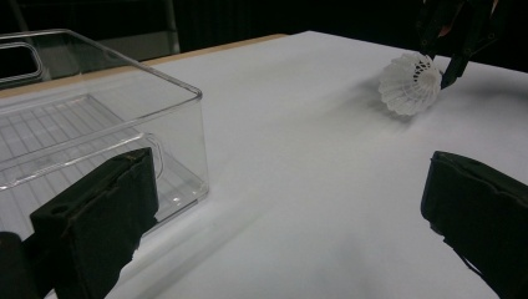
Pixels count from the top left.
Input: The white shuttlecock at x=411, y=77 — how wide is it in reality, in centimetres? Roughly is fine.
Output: around 7 cm
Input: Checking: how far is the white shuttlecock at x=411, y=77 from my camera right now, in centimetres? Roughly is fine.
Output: around 31 cm
